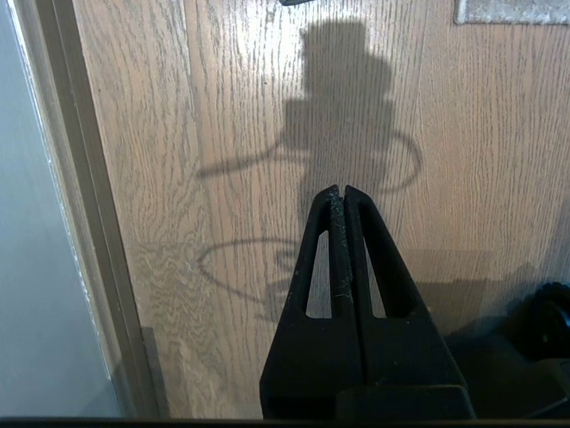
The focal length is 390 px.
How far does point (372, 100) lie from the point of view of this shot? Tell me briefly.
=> In this image, the depth of point (372, 100) is roughly 435 mm.
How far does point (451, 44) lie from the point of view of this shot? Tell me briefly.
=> In this image, the depth of point (451, 44) is roughly 405 mm.
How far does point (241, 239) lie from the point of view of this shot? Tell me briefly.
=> In this image, the depth of point (241, 239) is roughly 518 mm.
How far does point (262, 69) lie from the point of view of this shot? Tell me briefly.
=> In this image, the depth of point (262, 69) is roughly 431 mm.
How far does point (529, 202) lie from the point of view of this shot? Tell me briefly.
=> In this image, the depth of point (529, 202) is roughly 469 mm.
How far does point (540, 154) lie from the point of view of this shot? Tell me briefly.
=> In this image, the depth of point (540, 154) is roughly 444 mm.
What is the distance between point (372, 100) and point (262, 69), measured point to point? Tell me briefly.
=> Point (262, 69) lies at a distance from point (372, 100) of about 127 mm.
